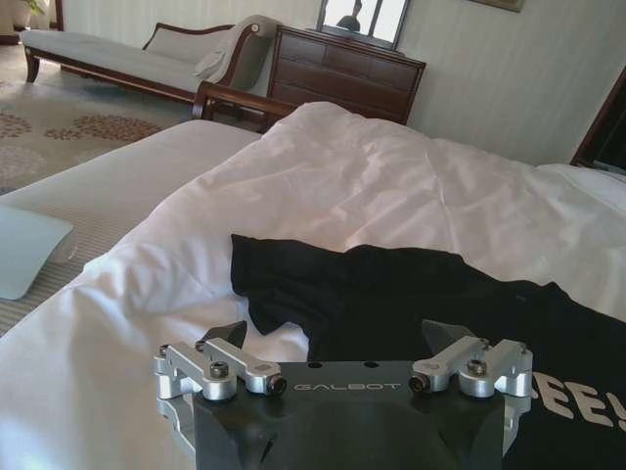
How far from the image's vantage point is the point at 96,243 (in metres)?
0.738

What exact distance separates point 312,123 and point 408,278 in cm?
87.5

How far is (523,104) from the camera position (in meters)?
3.334

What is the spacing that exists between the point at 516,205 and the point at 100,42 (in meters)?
3.664

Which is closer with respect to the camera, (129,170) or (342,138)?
(129,170)

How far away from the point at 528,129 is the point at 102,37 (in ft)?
13.127

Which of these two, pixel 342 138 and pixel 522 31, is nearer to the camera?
pixel 342 138

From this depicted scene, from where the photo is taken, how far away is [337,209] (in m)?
0.725

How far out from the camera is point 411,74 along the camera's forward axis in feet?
9.580

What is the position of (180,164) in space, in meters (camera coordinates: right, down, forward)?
(-0.416, -0.236, 1.193)

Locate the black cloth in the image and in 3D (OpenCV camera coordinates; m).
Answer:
(391, 295), at (0.098, 0.070, 0.493)

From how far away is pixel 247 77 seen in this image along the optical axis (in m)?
3.142

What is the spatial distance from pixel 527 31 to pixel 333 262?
11.656ft

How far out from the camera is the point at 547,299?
574mm

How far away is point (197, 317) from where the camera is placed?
39.6 cm

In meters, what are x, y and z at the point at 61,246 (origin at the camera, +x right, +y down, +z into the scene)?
(-0.420, 0.010, 0.633)

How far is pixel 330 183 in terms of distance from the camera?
807 mm

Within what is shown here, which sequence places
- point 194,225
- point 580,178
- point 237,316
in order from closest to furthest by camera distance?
point 237,316 → point 194,225 → point 580,178
